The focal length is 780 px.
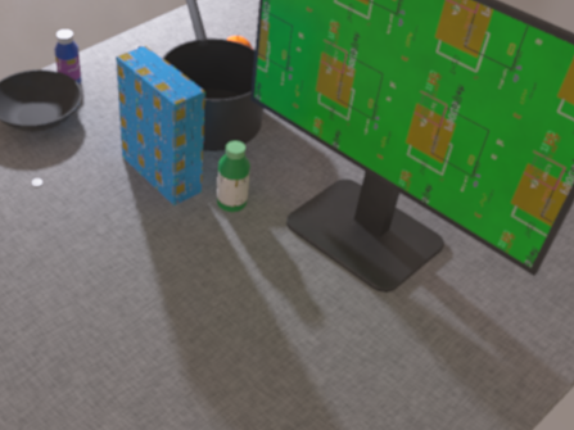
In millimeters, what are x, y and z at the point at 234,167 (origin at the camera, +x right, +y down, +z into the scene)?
(-86, -77, 1258)

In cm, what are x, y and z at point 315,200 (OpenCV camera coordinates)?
(4.6, -2.4, 134.5)

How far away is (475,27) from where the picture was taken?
38.84 inches

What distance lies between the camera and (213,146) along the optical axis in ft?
4.665

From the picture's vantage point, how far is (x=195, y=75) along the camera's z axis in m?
1.531

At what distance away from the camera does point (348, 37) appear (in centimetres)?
112.8

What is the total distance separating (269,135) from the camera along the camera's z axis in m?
1.478

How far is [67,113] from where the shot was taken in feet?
4.568

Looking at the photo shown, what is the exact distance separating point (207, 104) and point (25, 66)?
790 millimetres

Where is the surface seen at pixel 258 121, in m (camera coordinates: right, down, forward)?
(-0.054, -0.173, 1.453)

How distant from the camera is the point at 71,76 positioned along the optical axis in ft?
4.967

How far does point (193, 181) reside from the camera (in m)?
1.312

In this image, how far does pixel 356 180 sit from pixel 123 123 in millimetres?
422

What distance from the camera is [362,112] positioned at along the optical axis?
1.177m
